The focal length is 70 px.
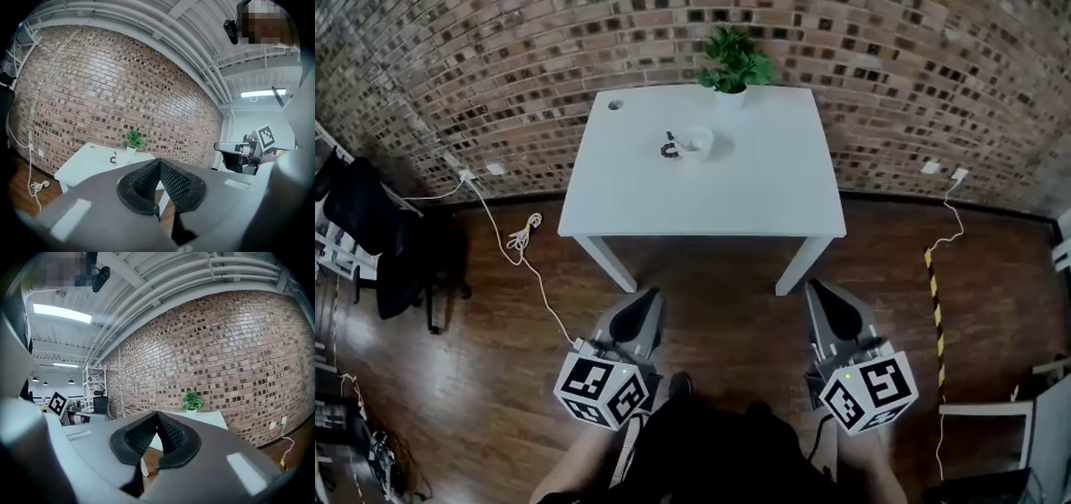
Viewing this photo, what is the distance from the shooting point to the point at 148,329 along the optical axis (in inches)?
48.72

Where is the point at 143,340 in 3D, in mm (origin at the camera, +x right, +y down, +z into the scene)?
(-275, -674, 1297)

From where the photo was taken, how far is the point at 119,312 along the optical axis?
133.7 centimetres

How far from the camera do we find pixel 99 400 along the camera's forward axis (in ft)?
4.935

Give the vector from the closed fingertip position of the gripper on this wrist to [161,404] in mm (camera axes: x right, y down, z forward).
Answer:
(58, 362, 943)

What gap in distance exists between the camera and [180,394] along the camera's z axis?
35.62 inches

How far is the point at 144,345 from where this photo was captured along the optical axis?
127.5 cm

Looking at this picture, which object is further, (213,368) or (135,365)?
(135,365)

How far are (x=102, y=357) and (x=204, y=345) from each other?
3213 mm

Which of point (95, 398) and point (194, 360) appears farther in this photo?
point (95, 398)

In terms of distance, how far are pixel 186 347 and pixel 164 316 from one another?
73.5 cm

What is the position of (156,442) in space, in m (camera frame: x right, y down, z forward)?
(-0.010, 0.437, 0.396)

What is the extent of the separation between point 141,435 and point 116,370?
1984 mm

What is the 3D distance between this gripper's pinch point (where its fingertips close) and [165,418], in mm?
26

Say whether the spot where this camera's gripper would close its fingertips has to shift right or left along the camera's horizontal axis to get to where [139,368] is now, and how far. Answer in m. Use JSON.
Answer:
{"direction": "left", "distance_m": 0.308}

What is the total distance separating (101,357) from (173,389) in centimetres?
309.2

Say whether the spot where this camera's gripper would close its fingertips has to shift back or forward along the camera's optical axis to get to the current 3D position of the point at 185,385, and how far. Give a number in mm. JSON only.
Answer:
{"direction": "forward", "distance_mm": 772}

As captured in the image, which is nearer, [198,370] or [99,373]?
[198,370]

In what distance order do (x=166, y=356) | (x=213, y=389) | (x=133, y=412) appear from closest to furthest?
(x=213, y=389), (x=166, y=356), (x=133, y=412)

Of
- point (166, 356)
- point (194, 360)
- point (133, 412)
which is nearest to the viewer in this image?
point (194, 360)

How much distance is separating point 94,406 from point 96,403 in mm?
109

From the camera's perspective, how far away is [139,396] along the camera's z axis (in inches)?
50.82

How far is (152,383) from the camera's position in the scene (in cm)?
114.8

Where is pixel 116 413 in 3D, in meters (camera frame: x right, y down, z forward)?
(-1.109, 0.999, 1.759)

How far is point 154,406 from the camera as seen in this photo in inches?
43.85

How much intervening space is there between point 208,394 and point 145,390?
0.927 metres

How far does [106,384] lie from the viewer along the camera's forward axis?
2.067m
